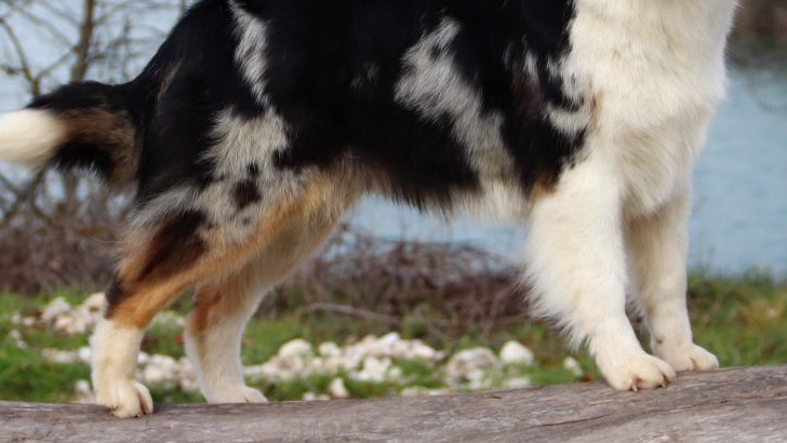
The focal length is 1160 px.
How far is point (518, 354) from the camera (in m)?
6.434
